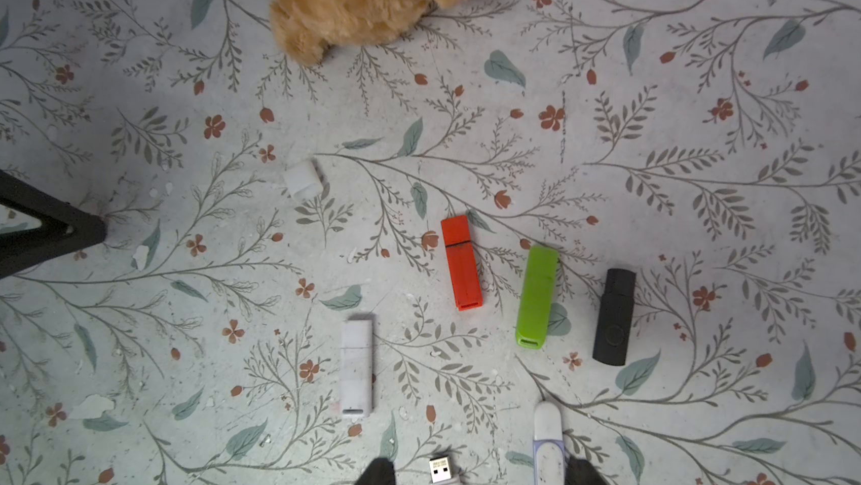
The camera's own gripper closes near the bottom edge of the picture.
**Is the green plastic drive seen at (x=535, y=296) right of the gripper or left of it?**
right

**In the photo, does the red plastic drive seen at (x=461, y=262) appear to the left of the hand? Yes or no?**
yes

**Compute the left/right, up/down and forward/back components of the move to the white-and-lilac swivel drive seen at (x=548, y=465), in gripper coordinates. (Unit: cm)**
right by 4cm, down by 9cm, forward by 7cm

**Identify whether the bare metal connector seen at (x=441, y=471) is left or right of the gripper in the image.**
left

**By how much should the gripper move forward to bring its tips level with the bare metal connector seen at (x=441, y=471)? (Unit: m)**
approx. 0.07m

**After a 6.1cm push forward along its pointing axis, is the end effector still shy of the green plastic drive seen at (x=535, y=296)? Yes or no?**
yes

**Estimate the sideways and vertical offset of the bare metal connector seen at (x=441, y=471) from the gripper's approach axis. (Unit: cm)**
left by 2cm, down by 10cm

